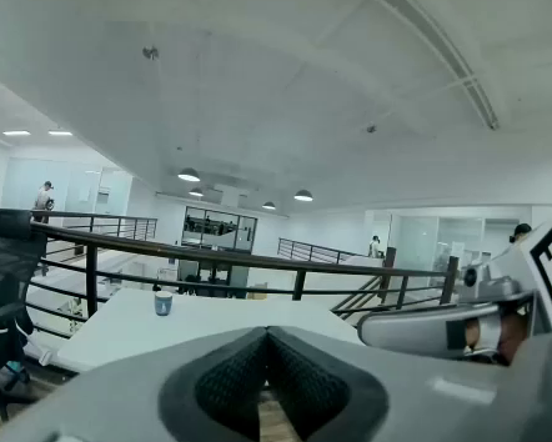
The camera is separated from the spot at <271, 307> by 102.4 cm.
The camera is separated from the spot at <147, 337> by 49.7 cm.
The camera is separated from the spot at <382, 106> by 272.5 cm.
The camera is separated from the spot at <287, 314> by 97.3 cm.
